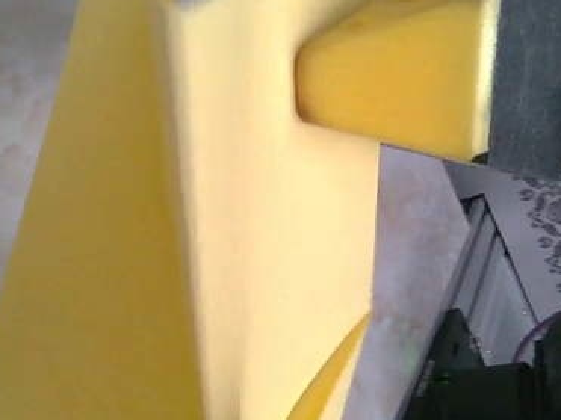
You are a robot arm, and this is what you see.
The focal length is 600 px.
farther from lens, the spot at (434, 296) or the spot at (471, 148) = spot at (434, 296)
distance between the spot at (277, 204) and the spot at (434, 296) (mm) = 402
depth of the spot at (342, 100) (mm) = 119
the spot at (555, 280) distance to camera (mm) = 681
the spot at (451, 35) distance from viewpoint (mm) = 112
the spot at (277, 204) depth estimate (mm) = 113
